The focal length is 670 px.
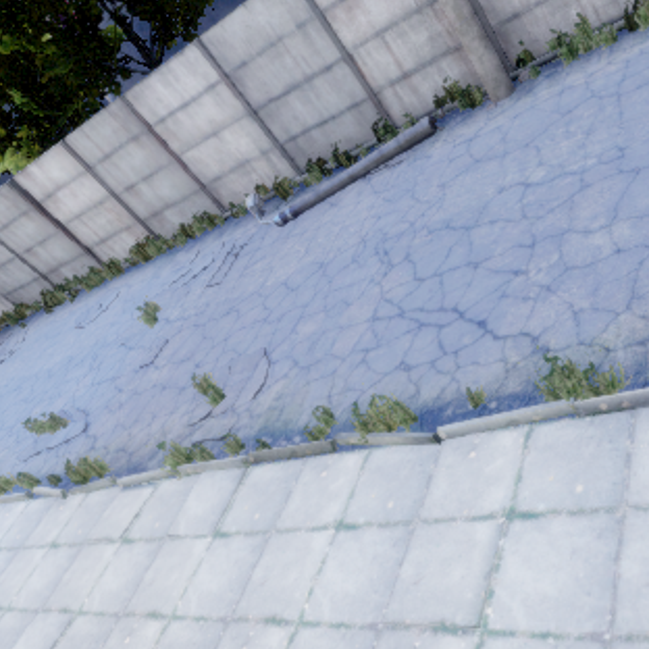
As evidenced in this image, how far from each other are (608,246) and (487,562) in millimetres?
3959

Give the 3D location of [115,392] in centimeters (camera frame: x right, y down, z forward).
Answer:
(-404, 142, 1422)

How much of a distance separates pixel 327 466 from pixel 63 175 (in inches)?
647

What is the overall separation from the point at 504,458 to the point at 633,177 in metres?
4.24

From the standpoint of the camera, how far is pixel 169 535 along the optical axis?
872 centimetres

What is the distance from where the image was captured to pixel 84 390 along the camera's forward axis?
51.3 ft

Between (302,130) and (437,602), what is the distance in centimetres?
1330

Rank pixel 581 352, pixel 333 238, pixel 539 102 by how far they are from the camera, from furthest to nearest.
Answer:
pixel 333 238
pixel 539 102
pixel 581 352

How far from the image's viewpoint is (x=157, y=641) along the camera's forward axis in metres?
7.27

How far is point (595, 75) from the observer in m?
10.8

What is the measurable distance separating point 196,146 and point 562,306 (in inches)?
526

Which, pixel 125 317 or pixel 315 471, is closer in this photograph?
pixel 315 471

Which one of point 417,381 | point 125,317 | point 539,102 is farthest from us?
point 125,317

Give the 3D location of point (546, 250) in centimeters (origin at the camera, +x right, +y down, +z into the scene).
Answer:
(275, -90, 792)

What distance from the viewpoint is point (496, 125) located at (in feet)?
39.0

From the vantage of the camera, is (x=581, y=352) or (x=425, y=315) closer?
(x=581, y=352)

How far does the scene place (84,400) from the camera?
15095 mm

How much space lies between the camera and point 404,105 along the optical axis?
14.9 meters

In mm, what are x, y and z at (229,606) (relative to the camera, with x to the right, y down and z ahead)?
(-926, 2909, 6904)

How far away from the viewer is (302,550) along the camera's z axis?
680cm

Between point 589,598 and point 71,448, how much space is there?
36.6 feet

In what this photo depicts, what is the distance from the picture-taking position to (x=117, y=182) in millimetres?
20409

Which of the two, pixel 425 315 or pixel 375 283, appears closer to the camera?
pixel 425 315
